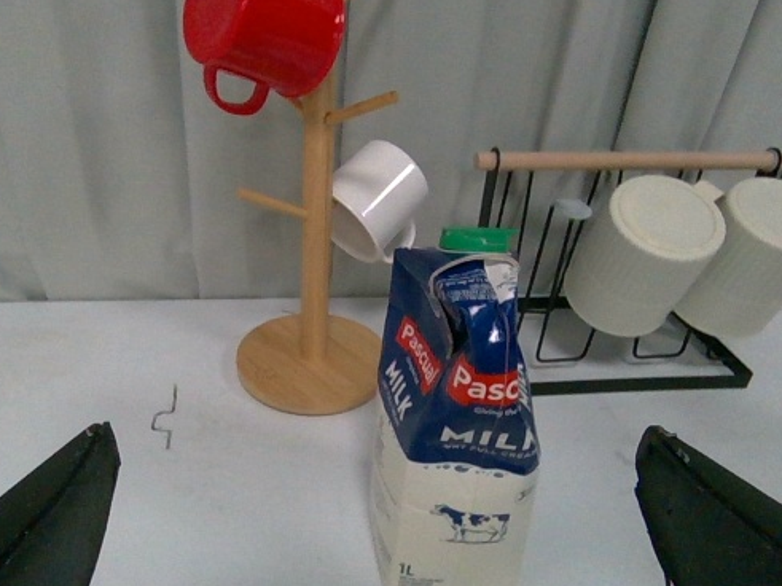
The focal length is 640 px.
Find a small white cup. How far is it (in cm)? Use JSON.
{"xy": [379, 187], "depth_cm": 45.6}
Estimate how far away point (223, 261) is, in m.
0.574
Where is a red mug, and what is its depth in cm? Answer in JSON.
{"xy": [263, 19], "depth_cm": 33.4}
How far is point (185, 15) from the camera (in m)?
0.366
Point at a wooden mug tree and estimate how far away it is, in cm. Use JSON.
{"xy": [309, 362], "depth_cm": 50.8}
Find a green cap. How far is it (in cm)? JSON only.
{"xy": [457, 239], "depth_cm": 28.4}
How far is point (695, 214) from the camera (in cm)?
41.6
